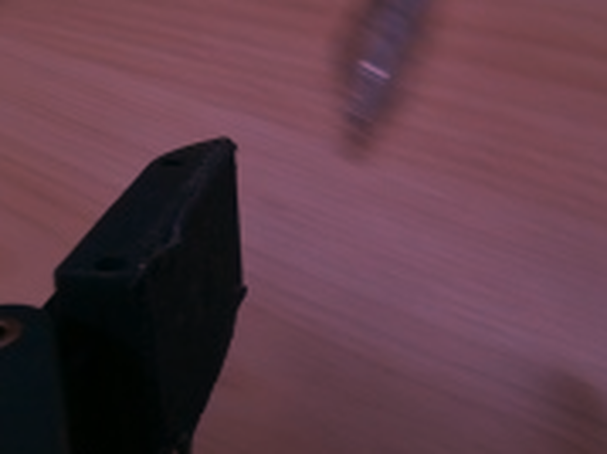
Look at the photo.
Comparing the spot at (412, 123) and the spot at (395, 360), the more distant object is the spot at (412, 123).
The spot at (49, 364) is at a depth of 6.5 centimetres.
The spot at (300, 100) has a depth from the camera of 15.4 centimetres.
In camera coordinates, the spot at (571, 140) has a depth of 14.2 centimetres.
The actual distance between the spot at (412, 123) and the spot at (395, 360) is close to 5.0 centimetres.
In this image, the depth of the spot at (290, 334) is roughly 12.8 centimetres.
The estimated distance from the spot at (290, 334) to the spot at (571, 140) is 6.7 centimetres.
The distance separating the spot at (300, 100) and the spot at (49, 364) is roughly 9.9 centimetres.
